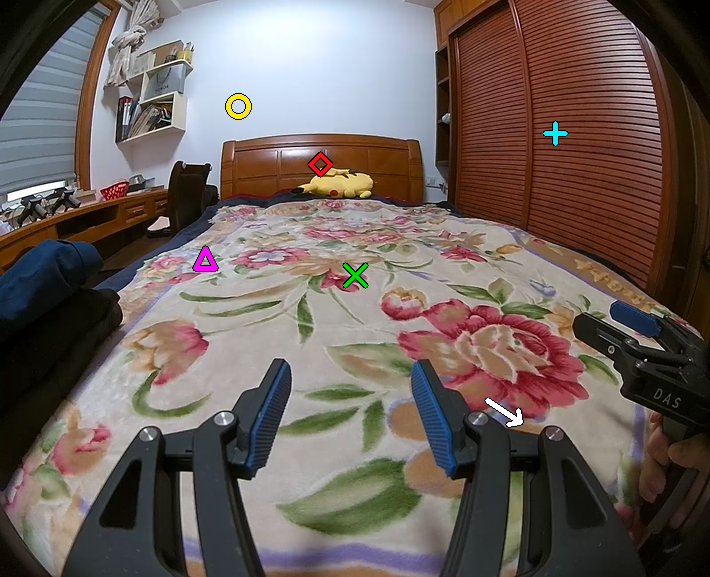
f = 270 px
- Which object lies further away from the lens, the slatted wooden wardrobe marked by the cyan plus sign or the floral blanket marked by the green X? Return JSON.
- {"value": "slatted wooden wardrobe"}
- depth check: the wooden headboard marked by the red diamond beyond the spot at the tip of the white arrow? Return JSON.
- {"value": true}
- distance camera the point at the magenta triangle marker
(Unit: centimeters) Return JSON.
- {"value_cm": 68.1}
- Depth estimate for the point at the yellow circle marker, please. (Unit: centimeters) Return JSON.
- {"value_cm": 152.2}
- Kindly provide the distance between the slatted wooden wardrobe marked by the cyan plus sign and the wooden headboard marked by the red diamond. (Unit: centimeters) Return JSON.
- {"value_cm": 146.7}
